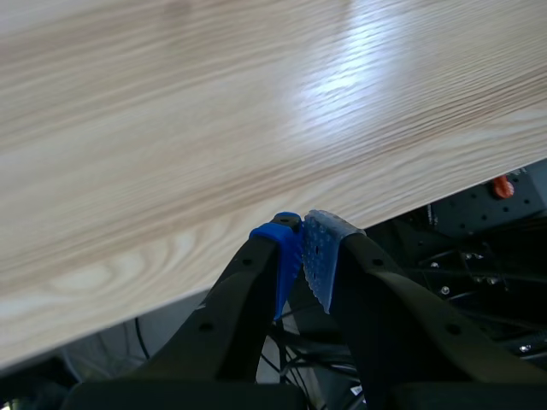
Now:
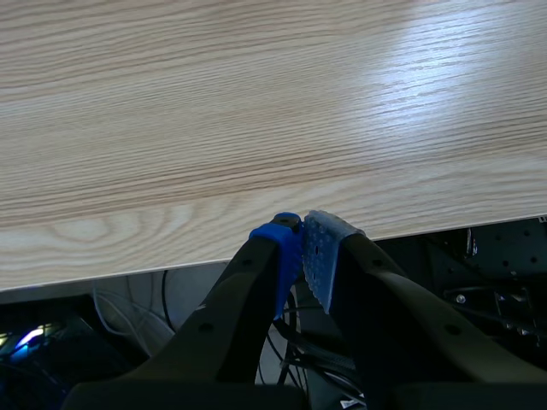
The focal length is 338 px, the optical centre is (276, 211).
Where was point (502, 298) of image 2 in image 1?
[468, 257]
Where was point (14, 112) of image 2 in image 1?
out of view
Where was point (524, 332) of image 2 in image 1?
[493, 281]
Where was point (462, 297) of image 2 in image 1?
[436, 264]
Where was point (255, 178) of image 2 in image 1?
[250, 193]
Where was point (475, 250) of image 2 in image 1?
[436, 220]
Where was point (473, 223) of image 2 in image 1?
[448, 193]
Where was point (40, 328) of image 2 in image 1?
[7, 405]
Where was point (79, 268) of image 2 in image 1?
[90, 320]
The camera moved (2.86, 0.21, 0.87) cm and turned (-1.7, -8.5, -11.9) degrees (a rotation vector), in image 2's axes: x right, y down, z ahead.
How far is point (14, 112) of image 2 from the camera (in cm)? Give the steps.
Match in image 1: out of view, so can't triangulate
Estimated depth ≈ 21.5 cm
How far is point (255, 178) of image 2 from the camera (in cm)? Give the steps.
Match in image 1: (250, 193)
Lens distortion: small
With the camera's turn undone = (250, 193) rotated by (1.7, 8.5, 11.9) degrees = (305, 183)
Disparity in x = 305 − 255 = 50 px
Pixels from centre = 305 − 276 = 29 px
Depth = (focal length × move right − pixels from centre × move ahead) ÷ disparity = (338 × 2.86 − 29 × 0.87) ÷ 50 = (966.68 − 25.23) ÷ 50 = 941.45 ÷ 50 = 18.8 cm
